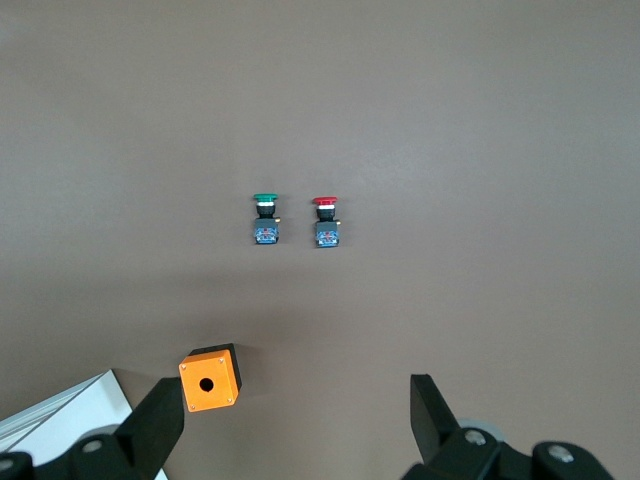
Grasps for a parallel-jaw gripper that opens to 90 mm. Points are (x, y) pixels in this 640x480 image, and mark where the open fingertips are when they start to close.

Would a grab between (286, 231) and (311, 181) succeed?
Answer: No

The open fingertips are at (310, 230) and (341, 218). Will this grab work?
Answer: Yes

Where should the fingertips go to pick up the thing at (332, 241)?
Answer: [[309, 223], [344, 221]]

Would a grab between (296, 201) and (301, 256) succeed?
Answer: No

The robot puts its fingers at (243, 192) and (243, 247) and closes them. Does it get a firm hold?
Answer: No

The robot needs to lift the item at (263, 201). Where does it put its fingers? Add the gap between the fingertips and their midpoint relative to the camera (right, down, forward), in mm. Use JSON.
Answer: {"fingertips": [[251, 219], [286, 218]], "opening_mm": 57, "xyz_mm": [-86, -36, 626]}

